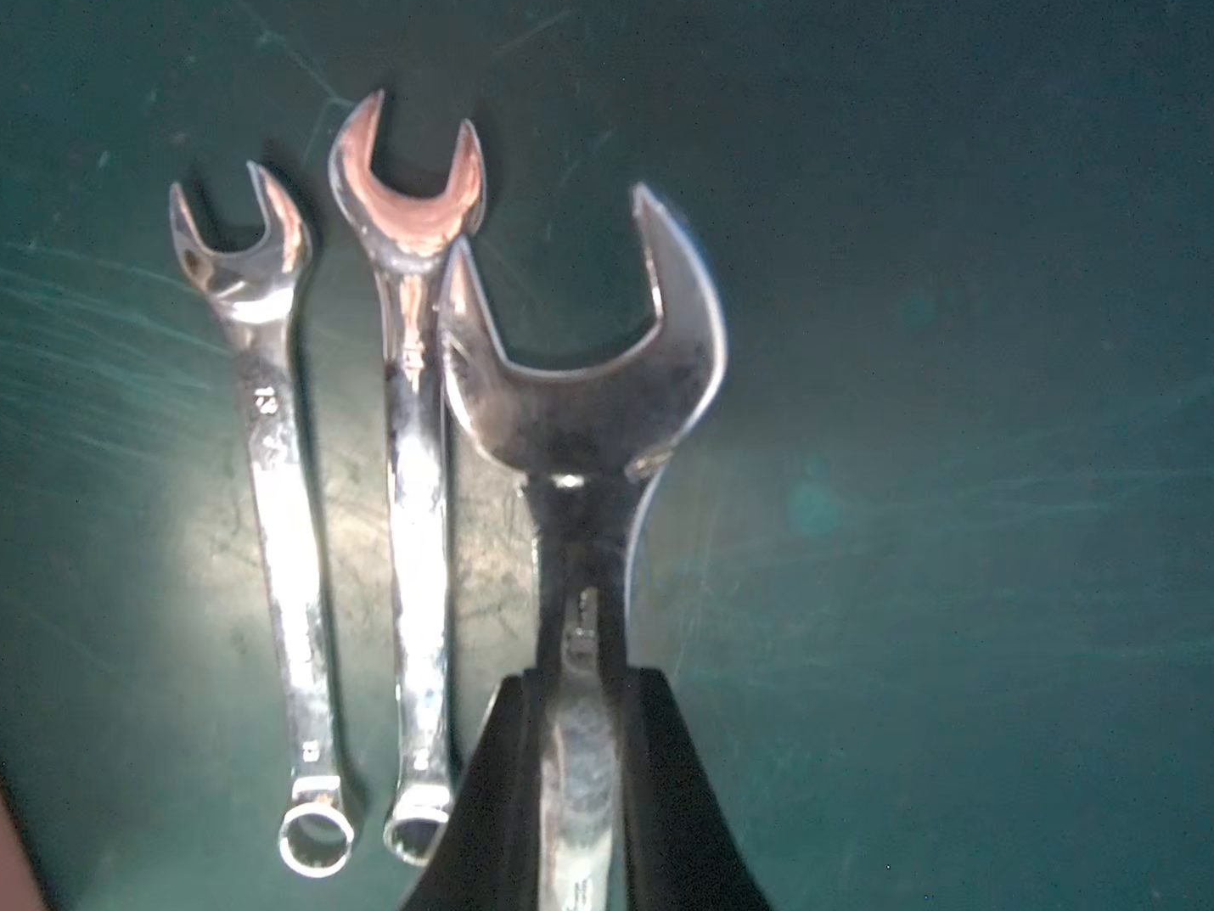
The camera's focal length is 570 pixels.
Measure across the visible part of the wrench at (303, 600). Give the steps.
Real size ≈ 14.9 cm
Endpoints: (243, 250), (348, 855)
Apparent size = sqrt((348 - 243)^2 + (855 - 250)^2) = 614 px
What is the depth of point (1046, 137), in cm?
10.5
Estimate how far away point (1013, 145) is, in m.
0.105
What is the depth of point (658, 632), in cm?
13.7
